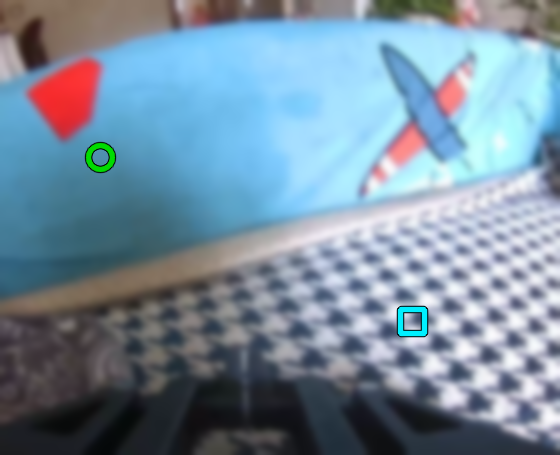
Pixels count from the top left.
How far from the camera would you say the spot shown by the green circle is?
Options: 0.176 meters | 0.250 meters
0.250 meters
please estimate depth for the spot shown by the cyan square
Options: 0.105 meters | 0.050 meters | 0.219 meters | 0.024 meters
0.219 meters
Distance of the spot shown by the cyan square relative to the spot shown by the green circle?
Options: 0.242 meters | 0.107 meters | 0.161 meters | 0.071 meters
0.242 meters
